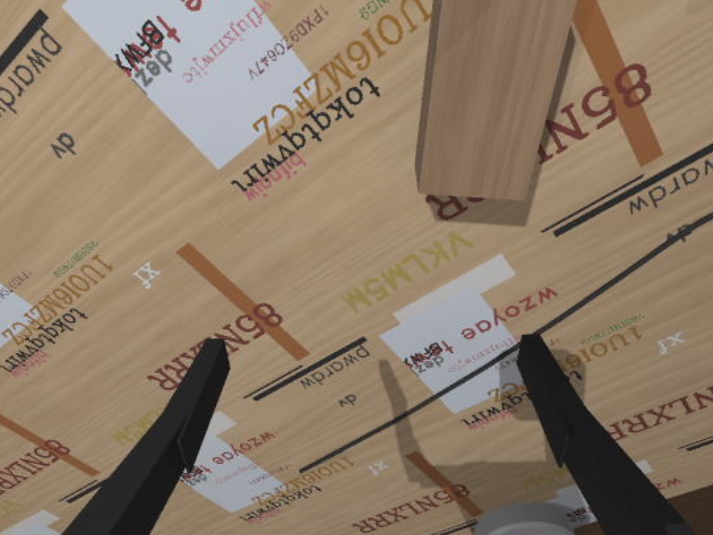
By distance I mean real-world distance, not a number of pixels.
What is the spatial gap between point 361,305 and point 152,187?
14.2 cm

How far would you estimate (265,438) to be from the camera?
38.0 cm

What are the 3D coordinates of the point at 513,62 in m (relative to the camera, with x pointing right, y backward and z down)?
(0.063, -0.180, -0.082)

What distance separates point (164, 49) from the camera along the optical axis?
22.1 cm

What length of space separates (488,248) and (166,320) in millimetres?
217

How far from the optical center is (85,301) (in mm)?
310

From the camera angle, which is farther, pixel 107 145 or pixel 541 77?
pixel 107 145

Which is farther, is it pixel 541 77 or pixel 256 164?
pixel 256 164

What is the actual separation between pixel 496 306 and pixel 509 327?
21mm

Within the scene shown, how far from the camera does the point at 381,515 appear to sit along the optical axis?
1.430ft

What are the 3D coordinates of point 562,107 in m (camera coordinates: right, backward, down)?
(0.103, -0.223, -0.080)

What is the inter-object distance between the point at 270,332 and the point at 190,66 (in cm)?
17.1

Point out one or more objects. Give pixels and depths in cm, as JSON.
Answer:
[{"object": "block", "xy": [490, 73], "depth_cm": 18.2}]

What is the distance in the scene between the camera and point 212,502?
43.7 cm

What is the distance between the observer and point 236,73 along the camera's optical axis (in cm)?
22.4

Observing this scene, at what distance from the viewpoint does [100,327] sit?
322 mm

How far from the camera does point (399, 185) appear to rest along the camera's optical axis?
0.252 m
